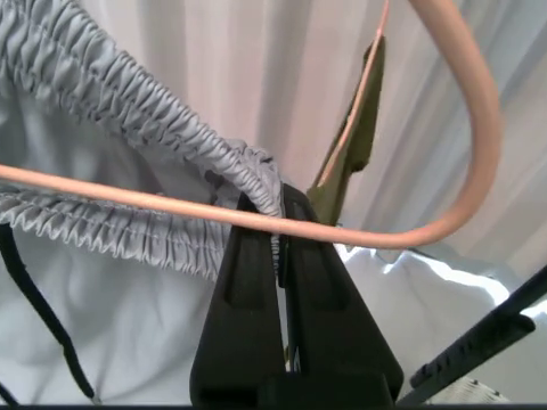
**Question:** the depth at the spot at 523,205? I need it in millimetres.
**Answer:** 1198 millimetres

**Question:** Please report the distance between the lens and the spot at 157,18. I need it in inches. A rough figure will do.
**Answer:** 45 inches

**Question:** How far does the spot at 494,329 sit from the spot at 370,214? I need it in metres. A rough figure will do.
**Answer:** 0.89 metres

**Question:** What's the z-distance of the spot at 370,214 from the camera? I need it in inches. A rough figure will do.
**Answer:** 54 inches

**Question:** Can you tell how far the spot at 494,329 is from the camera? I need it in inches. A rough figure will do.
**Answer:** 19 inches

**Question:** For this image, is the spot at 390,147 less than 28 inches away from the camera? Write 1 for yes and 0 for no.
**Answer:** 0

